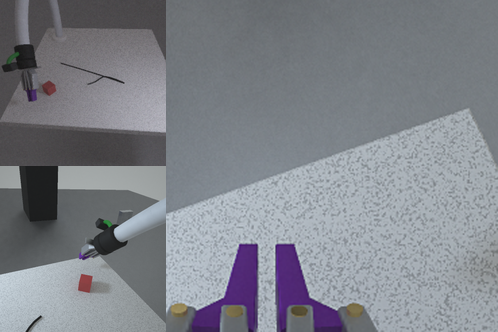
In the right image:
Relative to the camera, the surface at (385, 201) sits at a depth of 18.1 centimetres.
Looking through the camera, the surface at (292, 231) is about 18.5 centimetres away.
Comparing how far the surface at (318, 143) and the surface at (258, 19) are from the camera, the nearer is the surface at (318, 143).
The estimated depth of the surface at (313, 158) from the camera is 90.8 centimetres.
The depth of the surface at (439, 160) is 18.3 centimetres.
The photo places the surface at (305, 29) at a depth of 108.9 centimetres.
